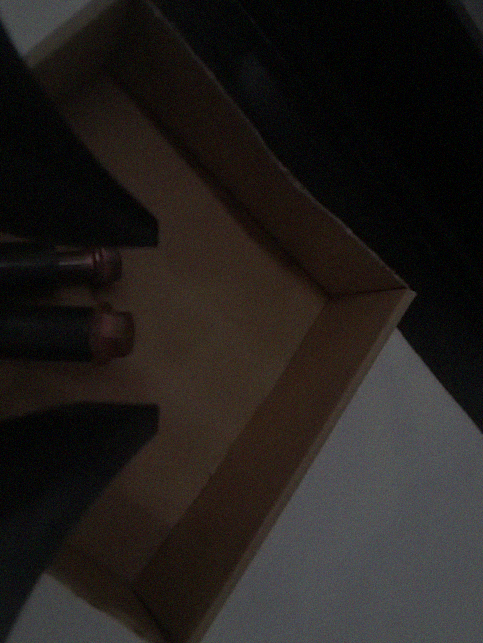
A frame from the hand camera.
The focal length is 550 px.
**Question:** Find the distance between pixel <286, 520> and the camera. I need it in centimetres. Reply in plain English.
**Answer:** Pixel <286, 520> sits about 23.6 centimeters away.

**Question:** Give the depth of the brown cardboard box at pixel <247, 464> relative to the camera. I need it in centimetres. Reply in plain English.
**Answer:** I'd estimate 20.6 centimeters.

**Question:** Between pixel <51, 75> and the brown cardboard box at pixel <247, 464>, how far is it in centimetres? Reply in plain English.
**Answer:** Straight line: 14.6 centimeters.

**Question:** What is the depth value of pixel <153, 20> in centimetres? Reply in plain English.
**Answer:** Roughly 17.5 centimeters from the viewpoint.

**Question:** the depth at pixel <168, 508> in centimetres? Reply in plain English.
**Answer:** Depth: 21.4 centimeters.

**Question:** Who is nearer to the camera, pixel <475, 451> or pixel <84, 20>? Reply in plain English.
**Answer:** Closer: pixel <84, 20>

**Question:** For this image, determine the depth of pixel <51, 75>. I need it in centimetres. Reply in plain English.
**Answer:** That's 17.2 centimeters.

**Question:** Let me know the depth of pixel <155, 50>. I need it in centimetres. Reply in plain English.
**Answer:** Its depth is about 18.6 centimeters.

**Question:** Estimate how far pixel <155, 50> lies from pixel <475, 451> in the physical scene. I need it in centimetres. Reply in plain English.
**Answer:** Roughly 23.8 centimeters.

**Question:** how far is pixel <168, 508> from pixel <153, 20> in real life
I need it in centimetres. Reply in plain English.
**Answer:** Around 17.1 centimeters.

